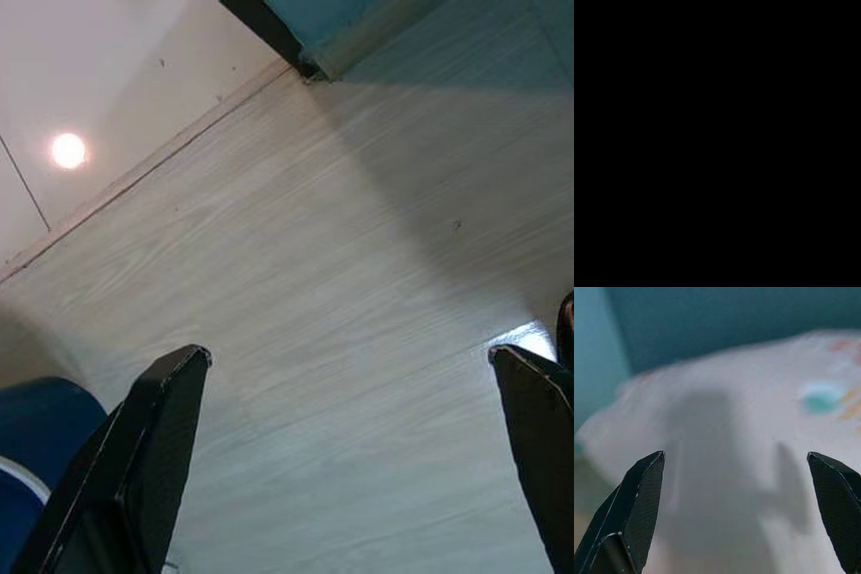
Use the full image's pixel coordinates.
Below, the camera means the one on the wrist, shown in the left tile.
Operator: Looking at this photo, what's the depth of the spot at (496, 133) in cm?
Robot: Roughly 55.5 cm from the viewpoint.
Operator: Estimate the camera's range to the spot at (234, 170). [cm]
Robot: Approximately 66.5 cm.
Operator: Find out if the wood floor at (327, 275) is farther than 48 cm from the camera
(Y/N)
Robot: Y
